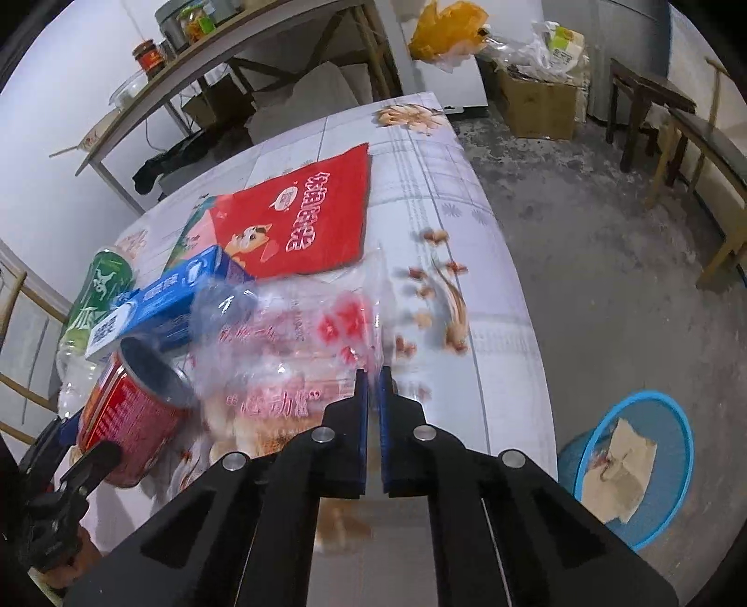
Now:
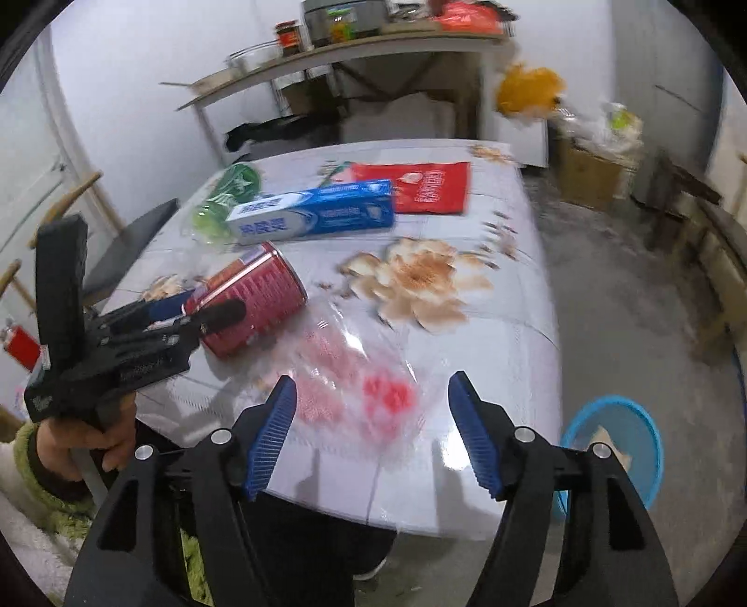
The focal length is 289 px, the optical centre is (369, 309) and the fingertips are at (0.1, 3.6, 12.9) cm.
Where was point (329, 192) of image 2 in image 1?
[150, 297]
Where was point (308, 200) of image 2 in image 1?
[134, 317]
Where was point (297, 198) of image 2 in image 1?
[126, 315]
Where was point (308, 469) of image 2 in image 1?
out of view
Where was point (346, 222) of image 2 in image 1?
[187, 332]
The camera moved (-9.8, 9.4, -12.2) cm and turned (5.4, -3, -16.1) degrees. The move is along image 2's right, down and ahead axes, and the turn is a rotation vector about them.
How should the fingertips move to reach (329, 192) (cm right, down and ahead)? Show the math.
In image 1: (150, 297)
Lens distortion: too large to triangulate
Depth: about 29.6 cm
Right of the camera: about -4.4 cm
Down from the camera: about -12.8 cm
Offset = (right, down, depth) - fingertips = (-4.4, -12.8, 29.6) - (0.1, 3.6, 12.9) = (-4.5, -16.4, 16.7) cm
Between the fingers? no
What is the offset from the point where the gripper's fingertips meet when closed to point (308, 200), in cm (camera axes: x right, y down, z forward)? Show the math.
In image 1: (134, 317)
Lens distortion: too large to triangulate
Depth: about 29.4 cm
Right of the camera: about -6.7 cm
Down from the camera: about -11.9 cm
Offset = (right, down, depth) - fingertips = (-6.7, -11.9, 29.4) - (0.1, 3.6, 12.9) = (-6.8, -15.5, 16.5) cm
Between the fingers? no
